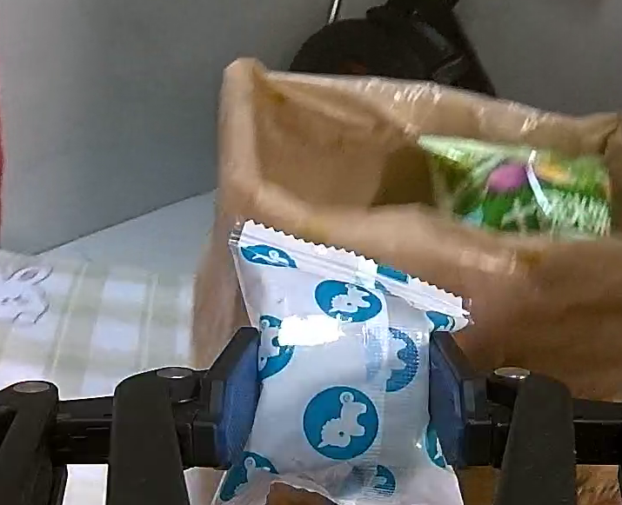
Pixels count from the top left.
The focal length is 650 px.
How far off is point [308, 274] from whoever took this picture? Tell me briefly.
The camera is separated from point [308, 274] by 0.149 m.
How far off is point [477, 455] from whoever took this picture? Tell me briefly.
The camera is separated from point [477, 455] by 0.098 m.
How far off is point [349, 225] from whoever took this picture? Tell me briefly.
The camera is separated from point [349, 225] by 0.233 m.
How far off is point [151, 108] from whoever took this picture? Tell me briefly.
The camera is separated from point [151, 108] by 1.366 m.
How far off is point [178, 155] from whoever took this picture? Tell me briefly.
The camera is separated from point [178, 155] by 1.502 m.
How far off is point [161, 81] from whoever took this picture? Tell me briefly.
The camera is separated from point [161, 81] by 1.348 m.
